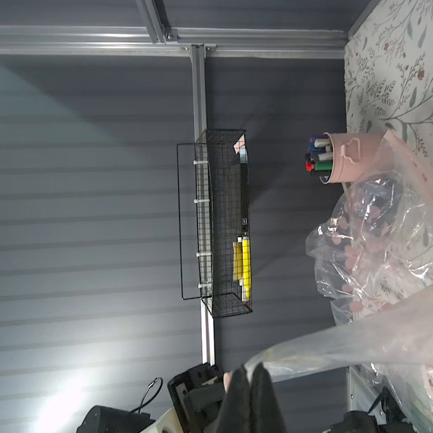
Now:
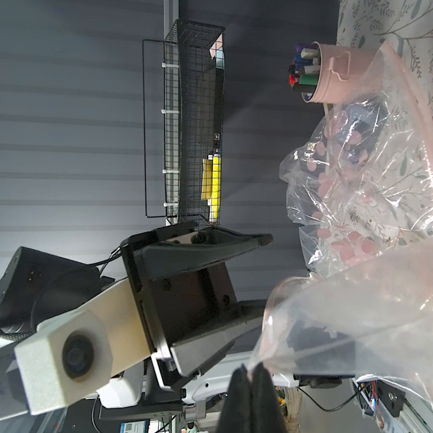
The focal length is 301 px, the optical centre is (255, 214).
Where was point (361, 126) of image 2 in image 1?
[378, 201]
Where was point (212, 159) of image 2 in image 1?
[241, 241]
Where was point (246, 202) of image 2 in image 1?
[276, 277]
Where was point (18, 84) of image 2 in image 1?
[74, 191]
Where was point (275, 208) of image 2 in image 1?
[304, 280]
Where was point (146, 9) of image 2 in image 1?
[179, 119]
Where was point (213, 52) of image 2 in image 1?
[237, 149]
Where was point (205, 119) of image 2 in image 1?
[233, 207]
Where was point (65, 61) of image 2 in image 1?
[114, 168]
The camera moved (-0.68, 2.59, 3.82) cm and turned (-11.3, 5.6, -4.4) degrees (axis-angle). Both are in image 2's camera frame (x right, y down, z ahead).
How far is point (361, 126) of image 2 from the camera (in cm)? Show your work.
In image 1: (378, 201)
Lens distortion: small, but non-square pixels can throw off triangulation
Estimated depth ≈ 52.6 cm
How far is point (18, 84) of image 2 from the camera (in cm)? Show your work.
In image 1: (74, 191)
Lens distortion: small, but non-square pixels can throw off triangulation
Estimated depth ≈ 62.0 cm
